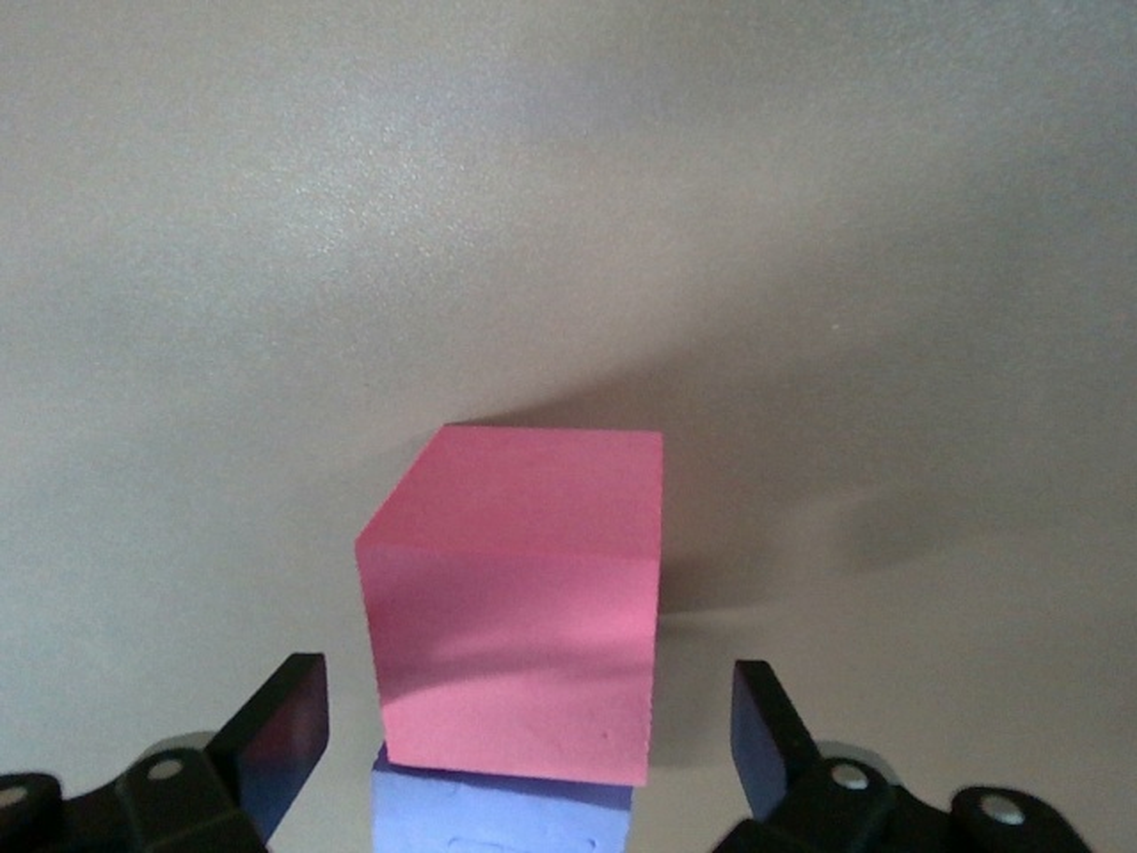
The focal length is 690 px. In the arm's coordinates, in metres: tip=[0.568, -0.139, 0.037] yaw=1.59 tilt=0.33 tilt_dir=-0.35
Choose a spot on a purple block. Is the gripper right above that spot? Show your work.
Purple block: pixel (507, 816)
Where the gripper would land: (530, 694)
Error right in the picture ~ -0.003 m
Error up in the picture ~ -0.023 m
Picture right, in the arm's axes = (cos(yaw), sin(yaw)) = (cos(1.59), sin(1.59)) = (-0.019, 1.000)
Picture up, in the arm's axes = (-sin(yaw), cos(yaw)) = (-1.000, -0.019)
Move = error right * picture right + error up * picture up = -0.003 * (-0.019, 1.000) + (-0.023) * (-1.000, -0.019) = (0.023, -0.003) m
Goal = tip + move = (0.568, -0.139) + (0.023, -0.003) = (0.591, -0.142) m
Length of the move = sqrt(0.023**2 + (-0.003)**2) = 0.023 m
Lined up (within 0.02 m)? 0.023 >= 0.02, so no
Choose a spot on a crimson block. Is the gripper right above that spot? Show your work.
Crimson block: pixel (517, 606)
Where the gripper would land: (530, 694)
Error right in the picture ~ 0.003 m
Error up in the picture ~ 0.038 m
Picture right, in the arm's axes = (cos(yaw), sin(yaw)) = (cos(1.59), sin(1.59)) = (-0.019, 1.000)
Picture up, in the arm's axes = (-sin(yaw), cos(yaw)) = (-1.000, -0.019)
Move = error right * picture right + error up * picture up = 0.003 * (-0.019, 1.000) + 0.038 * (-1.000, -0.019) = (-0.038, 0.002) m
Goal = tip + move = (0.568, -0.139) + (-0.038, 0.002) = (0.530, -0.137) m
Length of the move = sqrt((-0.038)**2 + 0.002**2) = 0.038 m
Lined up (within 0.02 m)? 0.038 >= 0.02, so no
